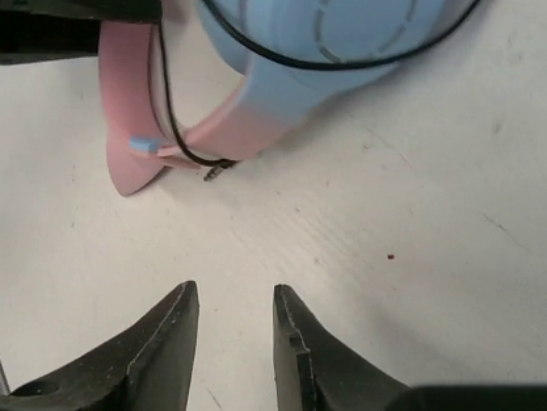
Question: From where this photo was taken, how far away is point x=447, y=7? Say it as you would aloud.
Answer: Nineteen centimetres.

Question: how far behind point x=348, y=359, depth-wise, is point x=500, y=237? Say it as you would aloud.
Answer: Seven centimetres.

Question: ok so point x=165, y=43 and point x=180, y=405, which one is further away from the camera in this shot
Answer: Point x=165, y=43.

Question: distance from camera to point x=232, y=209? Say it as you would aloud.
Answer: Twenty-four centimetres.

